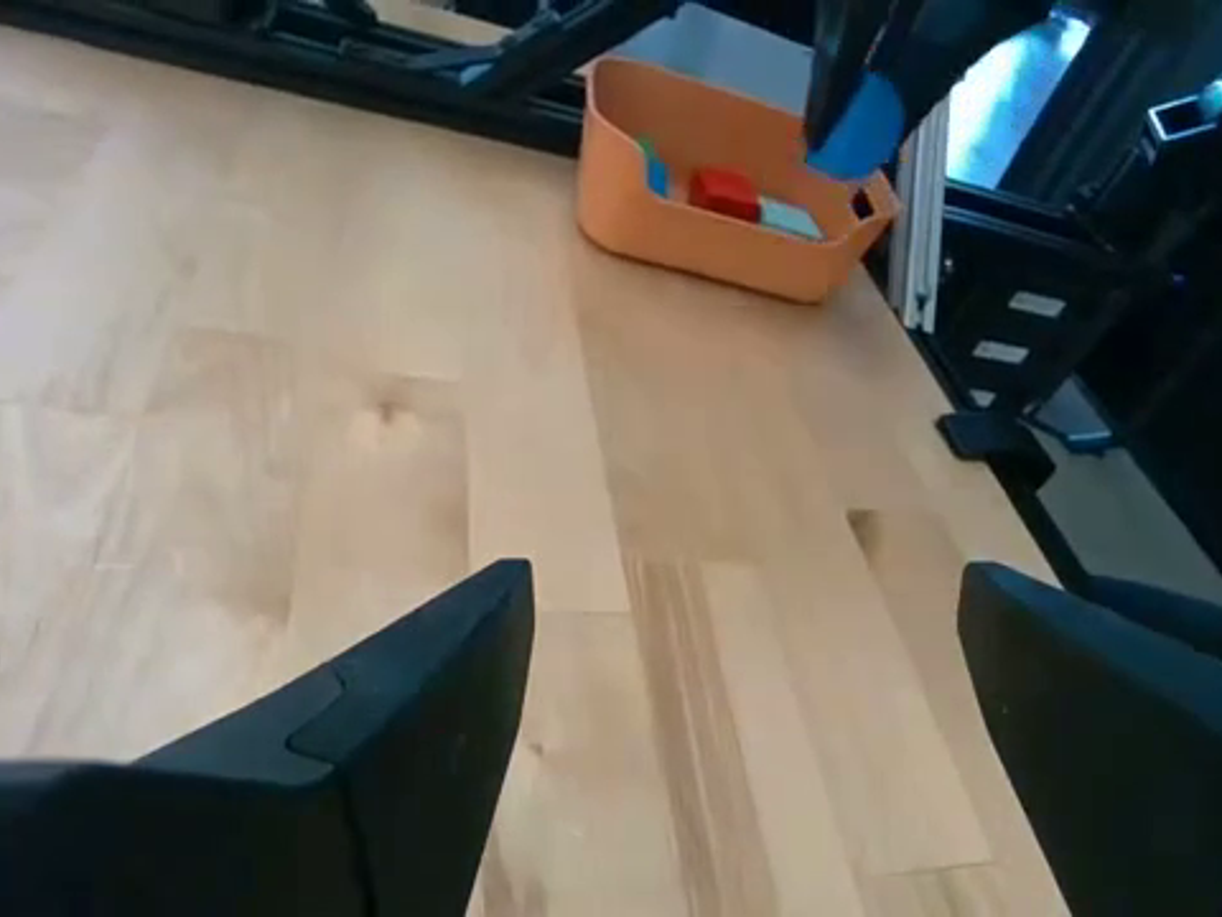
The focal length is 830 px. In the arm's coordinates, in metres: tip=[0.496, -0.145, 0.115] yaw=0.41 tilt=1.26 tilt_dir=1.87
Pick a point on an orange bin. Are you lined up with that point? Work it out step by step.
Orange bin: at (726, 243)
Where the gripper would land if lowered straight down: below the image
Error right in the image ≈ 0.038 m
Error up in the image ≈ 0.299 m
Image right, in the arm's axes = (cos(yaw), sin(yaw)) = (cos(0.41), sin(0.41)) = (0.917, 0.399)
Image up, in the arm's axes = (-sin(yaw), cos(yaw)) = (-0.399, 0.917)
Move = error right × image right + error up × image up = 0.038 × (0.917, 0.399) + 0.299 × (-0.399, 0.917) = (-0.084, 0.289) m
New position = tip + move = (0.496, -0.145) + (-0.084, 0.289) = (0.412, 0.144) m
Distance to move = √((-0.084)² + 0.289²) = 0.301 m
Lined up (within 0.02 m)? 0.301 ≥ 0.02, so no
